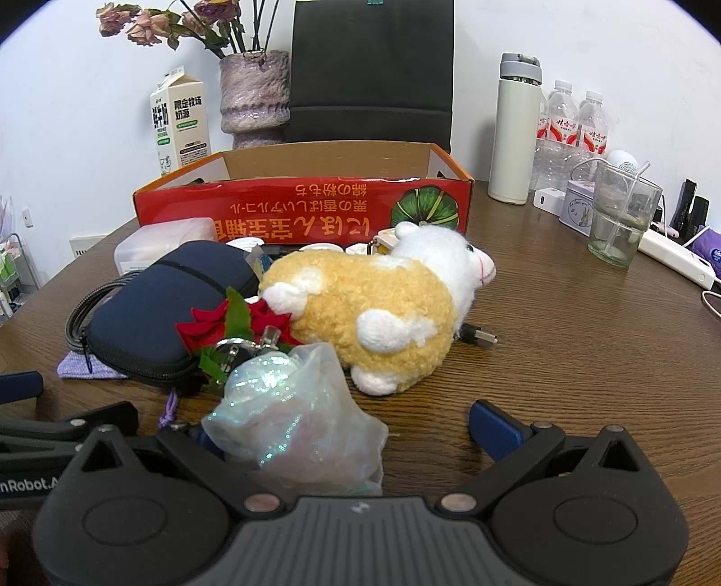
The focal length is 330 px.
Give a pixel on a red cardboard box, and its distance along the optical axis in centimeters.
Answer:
(270, 212), 26.8 centimeters

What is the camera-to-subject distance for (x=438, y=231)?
7.42 inches

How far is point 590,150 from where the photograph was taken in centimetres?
42.3

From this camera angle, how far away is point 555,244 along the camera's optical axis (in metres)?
0.330

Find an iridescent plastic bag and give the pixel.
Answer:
(293, 414)

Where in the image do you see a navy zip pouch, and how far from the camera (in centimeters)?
[166,305], 15.3 centimeters

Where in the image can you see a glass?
(622,216)

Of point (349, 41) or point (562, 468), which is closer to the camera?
point (562, 468)

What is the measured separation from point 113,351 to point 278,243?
19.0 cm

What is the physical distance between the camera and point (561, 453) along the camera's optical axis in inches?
2.95

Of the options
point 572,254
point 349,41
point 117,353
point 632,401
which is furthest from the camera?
point 349,41

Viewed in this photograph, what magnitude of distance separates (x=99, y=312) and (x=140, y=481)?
12.4cm

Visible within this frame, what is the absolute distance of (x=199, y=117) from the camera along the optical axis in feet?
1.389

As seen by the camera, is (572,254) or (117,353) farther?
(572,254)

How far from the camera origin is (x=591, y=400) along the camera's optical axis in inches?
6.19

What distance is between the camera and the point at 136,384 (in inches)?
6.54

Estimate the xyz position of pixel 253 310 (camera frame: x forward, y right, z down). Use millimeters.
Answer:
(139, -46, -6)

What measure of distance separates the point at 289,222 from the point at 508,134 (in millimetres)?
338

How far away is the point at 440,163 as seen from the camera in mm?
354

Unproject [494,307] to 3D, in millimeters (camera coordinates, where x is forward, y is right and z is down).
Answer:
(228, 96, -12)

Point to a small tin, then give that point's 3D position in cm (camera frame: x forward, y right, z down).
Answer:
(578,212), at (36.3, 29.1, -15.1)

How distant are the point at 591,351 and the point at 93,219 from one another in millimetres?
1237

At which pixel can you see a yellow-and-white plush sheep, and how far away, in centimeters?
[382,310], 13.4 centimeters
